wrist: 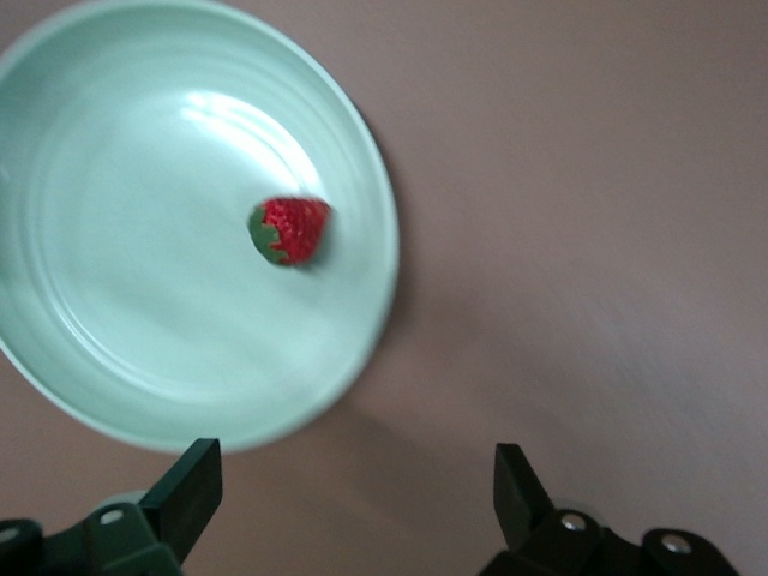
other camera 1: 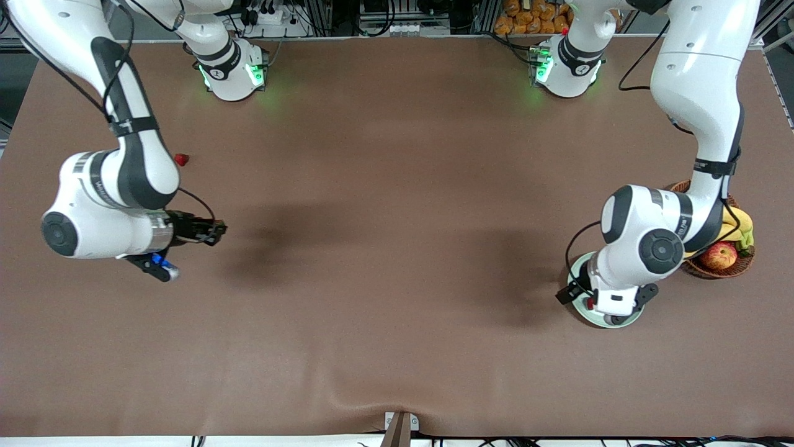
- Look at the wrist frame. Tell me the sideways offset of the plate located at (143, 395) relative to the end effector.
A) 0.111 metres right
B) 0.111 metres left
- B
